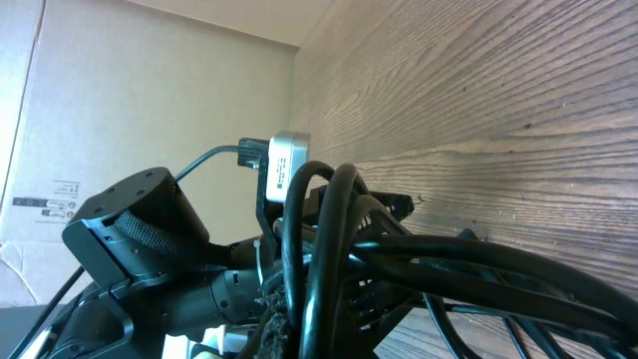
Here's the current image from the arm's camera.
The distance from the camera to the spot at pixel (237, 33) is 97.3 centimeters.
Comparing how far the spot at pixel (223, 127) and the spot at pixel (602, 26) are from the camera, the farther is the spot at pixel (223, 127).
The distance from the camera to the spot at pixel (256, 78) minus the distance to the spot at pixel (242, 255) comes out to 75.8 centimeters.
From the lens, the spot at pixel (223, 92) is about 94.9 centimeters away.
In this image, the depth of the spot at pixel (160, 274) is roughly 20.6 centimeters.
